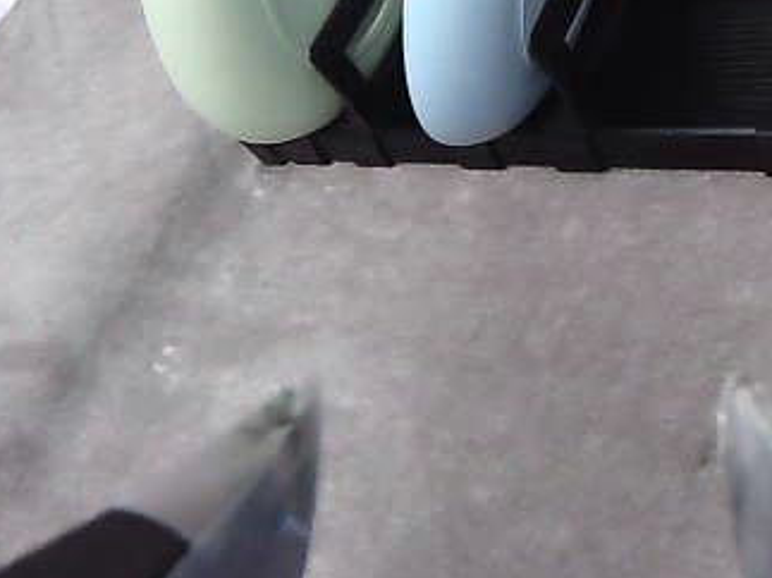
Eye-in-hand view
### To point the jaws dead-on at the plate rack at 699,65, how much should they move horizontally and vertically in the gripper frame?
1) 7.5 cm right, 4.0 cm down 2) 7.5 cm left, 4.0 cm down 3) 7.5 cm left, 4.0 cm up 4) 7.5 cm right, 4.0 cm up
1

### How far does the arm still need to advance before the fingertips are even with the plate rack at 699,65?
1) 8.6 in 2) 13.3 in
2

